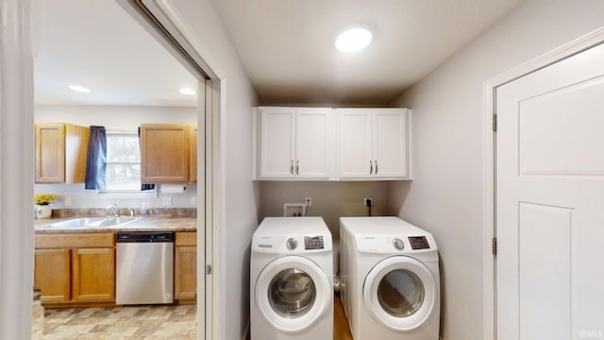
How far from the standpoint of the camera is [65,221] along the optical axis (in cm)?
271

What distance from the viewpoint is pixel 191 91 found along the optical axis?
101 inches

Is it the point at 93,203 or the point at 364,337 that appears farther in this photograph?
the point at 93,203

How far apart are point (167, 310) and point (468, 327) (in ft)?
9.12

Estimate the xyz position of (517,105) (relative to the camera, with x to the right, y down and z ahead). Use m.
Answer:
(1.18, -0.35, 1.25)

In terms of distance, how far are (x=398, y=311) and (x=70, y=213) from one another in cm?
385

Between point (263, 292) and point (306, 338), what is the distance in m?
0.46

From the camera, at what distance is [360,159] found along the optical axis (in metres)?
2.40

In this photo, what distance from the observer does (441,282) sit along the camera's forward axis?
185cm

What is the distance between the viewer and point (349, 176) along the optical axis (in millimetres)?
2393

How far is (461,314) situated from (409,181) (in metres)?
1.21

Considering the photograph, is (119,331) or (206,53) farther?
(119,331)

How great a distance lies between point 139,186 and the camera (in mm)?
3053

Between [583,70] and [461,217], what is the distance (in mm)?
1015

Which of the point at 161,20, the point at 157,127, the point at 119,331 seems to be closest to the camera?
the point at 161,20

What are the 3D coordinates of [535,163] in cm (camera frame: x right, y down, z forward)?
(119, -3, 116)

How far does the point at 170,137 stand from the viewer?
2.79 meters

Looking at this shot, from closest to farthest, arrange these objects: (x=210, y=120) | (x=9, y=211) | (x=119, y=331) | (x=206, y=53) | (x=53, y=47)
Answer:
1. (x=9, y=211)
2. (x=206, y=53)
3. (x=210, y=120)
4. (x=53, y=47)
5. (x=119, y=331)

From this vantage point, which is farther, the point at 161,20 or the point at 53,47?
the point at 53,47

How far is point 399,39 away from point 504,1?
523 millimetres

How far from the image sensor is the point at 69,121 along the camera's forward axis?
290 cm

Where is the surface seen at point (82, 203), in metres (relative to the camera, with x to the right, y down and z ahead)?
(-2.78, 0.42, 2.90)

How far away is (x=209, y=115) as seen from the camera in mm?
1334
